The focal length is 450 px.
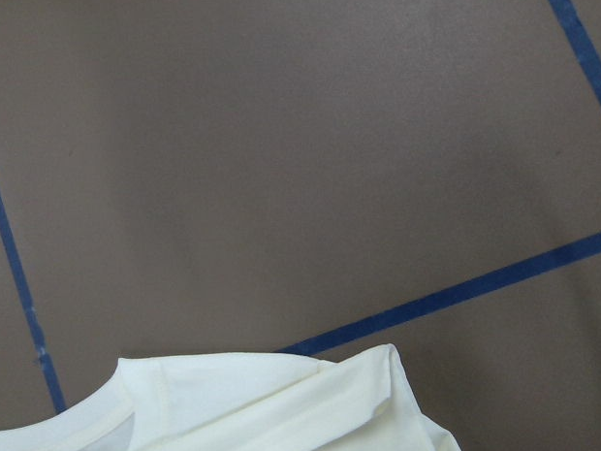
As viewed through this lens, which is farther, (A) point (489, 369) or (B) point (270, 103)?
(B) point (270, 103)

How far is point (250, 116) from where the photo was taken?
294 mm

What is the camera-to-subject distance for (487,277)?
0.251m

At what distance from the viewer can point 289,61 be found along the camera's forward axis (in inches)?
11.35

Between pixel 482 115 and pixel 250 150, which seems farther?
pixel 250 150

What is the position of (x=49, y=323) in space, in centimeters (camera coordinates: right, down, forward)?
(-18.2, 7.1, 32.6)

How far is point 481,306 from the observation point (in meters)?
0.251

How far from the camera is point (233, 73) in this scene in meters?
0.299

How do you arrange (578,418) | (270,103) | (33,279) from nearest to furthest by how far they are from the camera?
(578,418), (270,103), (33,279)

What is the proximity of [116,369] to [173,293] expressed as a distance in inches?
2.47

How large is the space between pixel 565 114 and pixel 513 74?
3.6cm

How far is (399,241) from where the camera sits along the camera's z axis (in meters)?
0.265

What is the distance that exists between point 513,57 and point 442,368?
0.181m

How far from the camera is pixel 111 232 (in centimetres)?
31.7

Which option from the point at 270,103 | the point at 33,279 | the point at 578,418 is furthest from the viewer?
the point at 33,279

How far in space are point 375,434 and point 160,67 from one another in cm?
27.5

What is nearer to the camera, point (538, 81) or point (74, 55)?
point (538, 81)

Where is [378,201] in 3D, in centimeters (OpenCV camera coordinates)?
(4.7, -1.5, 26.9)

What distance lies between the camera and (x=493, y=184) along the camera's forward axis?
0.828 ft

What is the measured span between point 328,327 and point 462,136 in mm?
138

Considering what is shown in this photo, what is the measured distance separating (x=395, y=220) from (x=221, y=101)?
0.139 meters

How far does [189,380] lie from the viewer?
0.284m

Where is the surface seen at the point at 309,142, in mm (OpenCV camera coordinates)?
(6, -53, 282)
